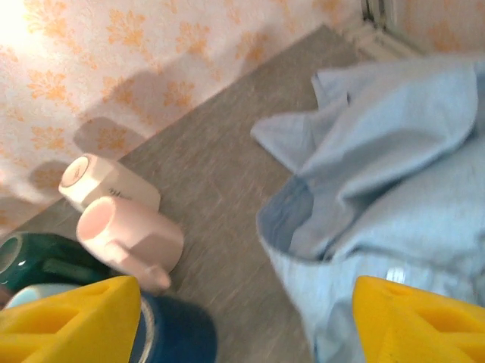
Question: My camera shows the dark blue mug at (x=178, y=336); should I move up or down in this frame to point straight at it?
A. up
B. down
Answer: B.

Question: I need the distance between the fingertips and the blue cloth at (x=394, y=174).
A. 15 cm
B. 10 cm
C. 7 cm
D. 21 cm
Answer: A.

Question: How much approach distance remains between the fingertips and the pale pink mug at (x=129, y=238)?
A. 28 cm
B. 18 cm
Answer: B.

Question: Are my fingertips within 70 cm of the white mug at (x=106, y=185)?
A. Yes
B. No
Answer: A.

Question: I'm aiming for the pale pink mug at (x=129, y=238): left or right from here?
A. right
B. left
Answer: B.

Question: Teleop check — nudging the hand 5.8 cm forward, would it still be short of the dark blue mug at (x=178, y=336)?
A. No
B. Yes
Answer: B.

